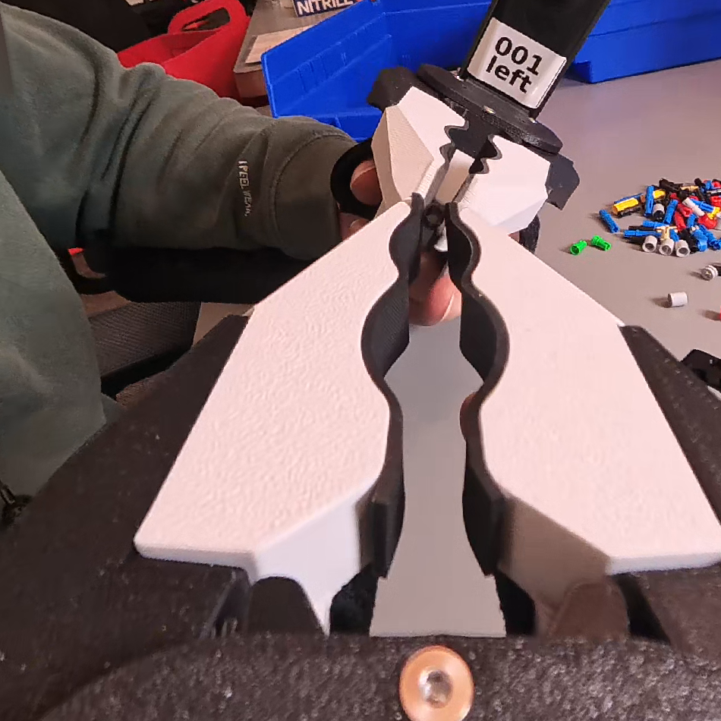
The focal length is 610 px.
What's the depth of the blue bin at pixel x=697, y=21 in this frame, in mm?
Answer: Seen from the camera, the blue bin at pixel x=697, y=21 lies at a depth of 533 mm.
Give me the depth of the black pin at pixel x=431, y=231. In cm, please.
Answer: The black pin at pixel x=431, y=231 has a depth from the camera of 12.5 cm.
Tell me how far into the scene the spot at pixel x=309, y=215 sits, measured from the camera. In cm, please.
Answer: Measured from the camera, the spot at pixel x=309, y=215 is 34.7 cm away.
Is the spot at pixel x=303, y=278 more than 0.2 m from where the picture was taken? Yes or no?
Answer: no
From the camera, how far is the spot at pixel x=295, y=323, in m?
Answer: From the lens, the spot at pixel x=295, y=323 is about 0.097 m away.
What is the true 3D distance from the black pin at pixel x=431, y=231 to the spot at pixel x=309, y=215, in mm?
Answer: Measured in 3D, the distance from the black pin at pixel x=431, y=231 to the spot at pixel x=309, y=215 is 234 mm.
